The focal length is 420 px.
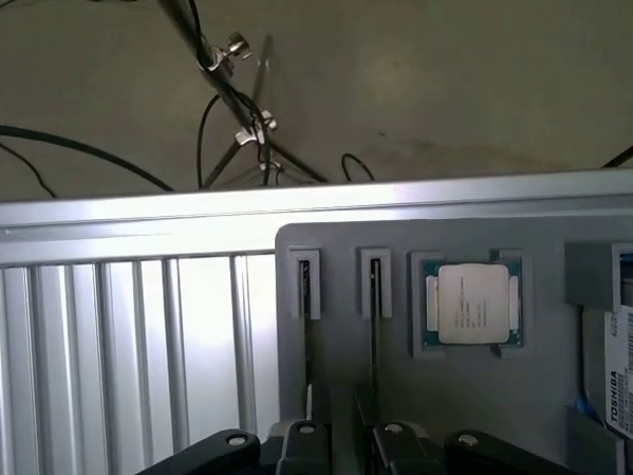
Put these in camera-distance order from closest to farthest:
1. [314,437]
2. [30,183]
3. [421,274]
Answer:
1. [314,437]
2. [421,274]
3. [30,183]

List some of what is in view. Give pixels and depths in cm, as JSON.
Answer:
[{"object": "processor chip", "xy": [471, 306], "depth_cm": 22.0}, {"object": "labelled drive", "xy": [624, 367], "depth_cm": 19.8}, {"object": "grey parts holder", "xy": [541, 405], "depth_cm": 23.4}]

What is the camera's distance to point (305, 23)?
3.616 feet

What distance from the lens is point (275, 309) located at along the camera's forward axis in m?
0.239

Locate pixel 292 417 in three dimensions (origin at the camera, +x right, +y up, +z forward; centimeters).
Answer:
(-1.4, -10.0, 22.9)

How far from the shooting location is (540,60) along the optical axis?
1.117 m

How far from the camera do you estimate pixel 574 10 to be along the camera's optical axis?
1123mm

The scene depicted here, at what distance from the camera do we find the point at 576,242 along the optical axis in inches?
8.87

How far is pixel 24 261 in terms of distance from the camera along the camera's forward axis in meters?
0.234

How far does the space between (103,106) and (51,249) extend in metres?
1.012

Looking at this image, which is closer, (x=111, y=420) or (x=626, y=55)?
(x=111, y=420)

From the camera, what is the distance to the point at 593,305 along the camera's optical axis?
212mm

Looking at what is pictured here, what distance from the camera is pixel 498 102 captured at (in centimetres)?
111.1

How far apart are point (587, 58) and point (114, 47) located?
1263 millimetres

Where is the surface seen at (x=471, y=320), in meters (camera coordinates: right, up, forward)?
(0.082, -0.044, 0.220)

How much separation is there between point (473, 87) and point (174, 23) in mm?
976

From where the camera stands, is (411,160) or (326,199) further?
(411,160)

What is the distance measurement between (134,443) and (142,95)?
1051 millimetres
